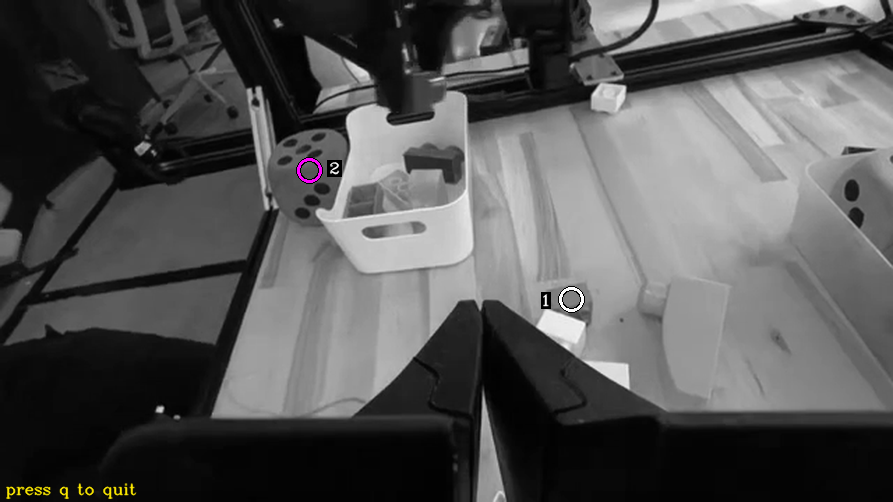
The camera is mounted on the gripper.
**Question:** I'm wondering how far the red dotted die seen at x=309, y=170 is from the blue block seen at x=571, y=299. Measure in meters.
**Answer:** Looks like 0.286 m.

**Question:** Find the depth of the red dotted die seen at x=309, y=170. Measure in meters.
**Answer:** The red dotted die seen at x=309, y=170 sits about 0.462 m away.

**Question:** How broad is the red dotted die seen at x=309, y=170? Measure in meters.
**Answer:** My estimate is 0.076 m.

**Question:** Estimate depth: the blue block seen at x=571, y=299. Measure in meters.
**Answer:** I'd say 0.347 m.

